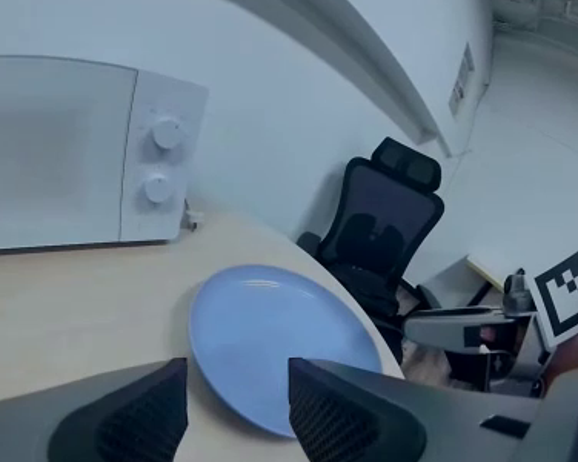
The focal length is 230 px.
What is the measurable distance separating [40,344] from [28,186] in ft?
0.597

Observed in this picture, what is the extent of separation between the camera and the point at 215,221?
1.657ft

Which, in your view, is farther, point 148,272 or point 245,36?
point 245,36

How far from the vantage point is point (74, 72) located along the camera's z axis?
0.150 m

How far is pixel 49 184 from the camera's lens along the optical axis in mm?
181

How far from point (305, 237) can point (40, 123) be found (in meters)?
0.868

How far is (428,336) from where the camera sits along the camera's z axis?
8.20 inches

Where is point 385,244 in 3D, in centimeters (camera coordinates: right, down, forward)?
(46.7, 6.3, 112.4)

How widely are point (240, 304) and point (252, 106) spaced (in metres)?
0.701

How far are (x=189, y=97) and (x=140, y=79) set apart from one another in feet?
0.213

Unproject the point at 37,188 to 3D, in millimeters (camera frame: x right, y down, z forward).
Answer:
(-285, -57, 171)

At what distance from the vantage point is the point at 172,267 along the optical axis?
31.3cm

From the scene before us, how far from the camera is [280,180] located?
39.63 inches

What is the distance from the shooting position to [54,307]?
164mm

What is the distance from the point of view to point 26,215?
0.171 m

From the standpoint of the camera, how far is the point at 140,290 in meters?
0.249

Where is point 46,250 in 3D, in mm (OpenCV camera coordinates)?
(-334, 23, 215)

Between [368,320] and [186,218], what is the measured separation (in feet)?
1.305

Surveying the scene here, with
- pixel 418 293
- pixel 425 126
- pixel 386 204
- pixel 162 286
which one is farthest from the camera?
pixel 425 126

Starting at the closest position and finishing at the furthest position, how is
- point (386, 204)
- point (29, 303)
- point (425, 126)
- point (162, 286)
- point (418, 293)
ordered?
point (29, 303), point (162, 286), point (418, 293), point (386, 204), point (425, 126)

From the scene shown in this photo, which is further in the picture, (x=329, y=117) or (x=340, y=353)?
(x=329, y=117)

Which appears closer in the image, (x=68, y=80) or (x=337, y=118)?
(x=68, y=80)

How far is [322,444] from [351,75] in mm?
1242
